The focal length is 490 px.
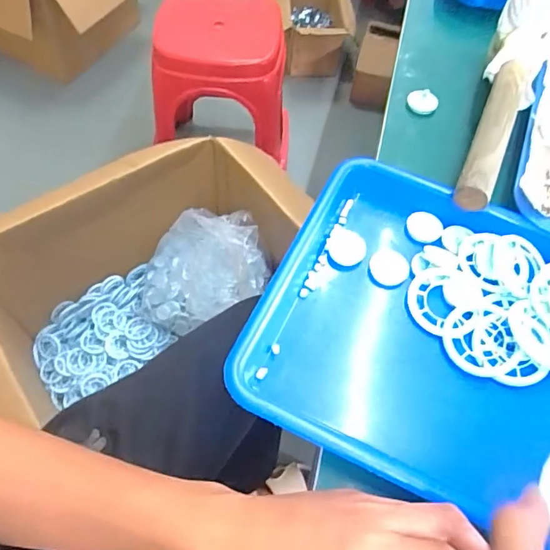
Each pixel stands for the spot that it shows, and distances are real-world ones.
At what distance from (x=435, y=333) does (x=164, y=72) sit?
2.871ft

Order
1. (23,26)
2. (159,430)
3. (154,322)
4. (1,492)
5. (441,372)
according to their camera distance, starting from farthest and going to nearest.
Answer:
(23,26) → (154,322) → (159,430) → (441,372) → (1,492)

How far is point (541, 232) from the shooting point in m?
0.415

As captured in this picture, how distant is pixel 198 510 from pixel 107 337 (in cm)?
81.7

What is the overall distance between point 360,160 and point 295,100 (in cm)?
130.1

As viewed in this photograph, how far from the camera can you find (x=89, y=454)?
32.6 centimetres

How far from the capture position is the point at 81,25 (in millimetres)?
1441

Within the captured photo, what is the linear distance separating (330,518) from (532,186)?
0.341 metres

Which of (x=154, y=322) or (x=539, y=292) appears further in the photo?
(x=154, y=322)

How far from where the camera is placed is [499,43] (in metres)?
0.508

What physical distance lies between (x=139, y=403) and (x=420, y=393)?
0.314 metres

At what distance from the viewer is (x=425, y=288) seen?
0.398m

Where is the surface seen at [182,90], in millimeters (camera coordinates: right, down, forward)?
(-202, -403, 1067)

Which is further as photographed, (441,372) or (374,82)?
(374,82)

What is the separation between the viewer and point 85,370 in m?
1.005

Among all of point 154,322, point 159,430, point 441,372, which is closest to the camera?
point 441,372

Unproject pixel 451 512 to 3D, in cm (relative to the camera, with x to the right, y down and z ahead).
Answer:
(10.0, 13.5, 27.7)

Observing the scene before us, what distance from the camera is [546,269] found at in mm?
404

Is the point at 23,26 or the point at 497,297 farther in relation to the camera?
the point at 23,26

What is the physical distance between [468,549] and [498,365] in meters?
0.141

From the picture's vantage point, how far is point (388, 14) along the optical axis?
6.445ft

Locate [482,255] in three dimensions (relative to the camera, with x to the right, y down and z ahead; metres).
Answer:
(0.177, -0.017, 0.416)

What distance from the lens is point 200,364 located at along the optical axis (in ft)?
1.853
